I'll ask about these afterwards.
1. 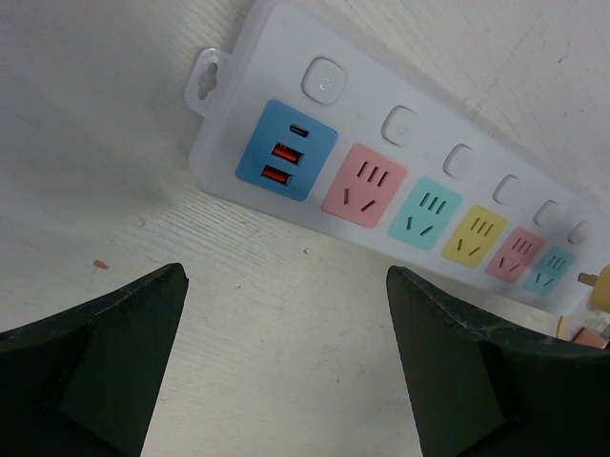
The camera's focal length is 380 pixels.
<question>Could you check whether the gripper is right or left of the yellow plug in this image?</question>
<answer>Left</answer>
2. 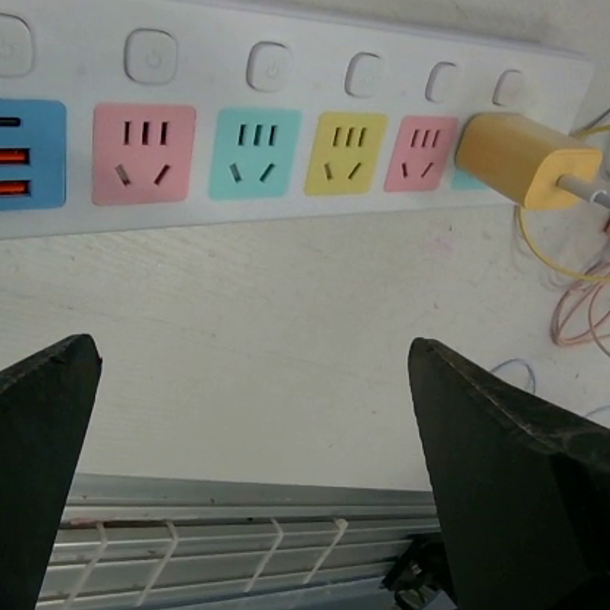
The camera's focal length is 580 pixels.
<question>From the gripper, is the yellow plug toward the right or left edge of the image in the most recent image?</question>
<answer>Right</answer>
